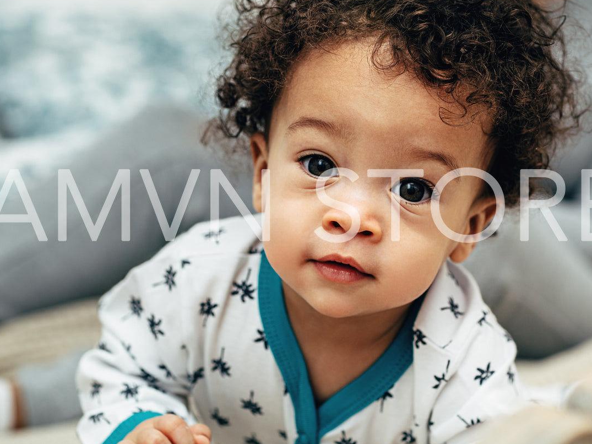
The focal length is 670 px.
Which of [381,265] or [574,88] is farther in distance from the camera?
[574,88]

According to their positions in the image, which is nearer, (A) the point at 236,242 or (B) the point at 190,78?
(A) the point at 236,242

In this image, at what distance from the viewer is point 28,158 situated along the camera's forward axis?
1.04m

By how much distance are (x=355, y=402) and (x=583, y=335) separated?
0.46 m

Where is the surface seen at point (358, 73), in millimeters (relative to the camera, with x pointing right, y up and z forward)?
(36, 85, 379)

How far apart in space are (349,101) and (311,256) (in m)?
0.09

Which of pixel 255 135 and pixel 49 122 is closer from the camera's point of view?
pixel 255 135

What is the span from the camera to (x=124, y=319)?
0.48 meters

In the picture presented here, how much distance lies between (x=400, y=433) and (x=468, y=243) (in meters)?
0.14

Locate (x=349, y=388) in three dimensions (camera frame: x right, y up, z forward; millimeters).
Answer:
(36, -112, 451)

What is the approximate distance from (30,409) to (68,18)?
1011mm

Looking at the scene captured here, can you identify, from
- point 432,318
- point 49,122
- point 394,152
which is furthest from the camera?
point 49,122

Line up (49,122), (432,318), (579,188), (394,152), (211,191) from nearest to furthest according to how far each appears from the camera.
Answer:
(394,152) < (432,318) < (211,191) < (579,188) < (49,122)

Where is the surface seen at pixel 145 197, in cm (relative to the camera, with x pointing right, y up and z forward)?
(-17, 3, 75)

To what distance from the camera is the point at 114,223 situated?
763 mm

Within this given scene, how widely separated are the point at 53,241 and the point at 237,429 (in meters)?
0.39

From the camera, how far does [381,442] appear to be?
45cm

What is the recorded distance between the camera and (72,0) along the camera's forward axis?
1800mm

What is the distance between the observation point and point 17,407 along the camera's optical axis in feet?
2.35

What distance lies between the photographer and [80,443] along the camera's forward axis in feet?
2.02

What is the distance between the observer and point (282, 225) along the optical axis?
0.40 m

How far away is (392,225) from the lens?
1.24 feet

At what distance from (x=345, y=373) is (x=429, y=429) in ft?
0.22
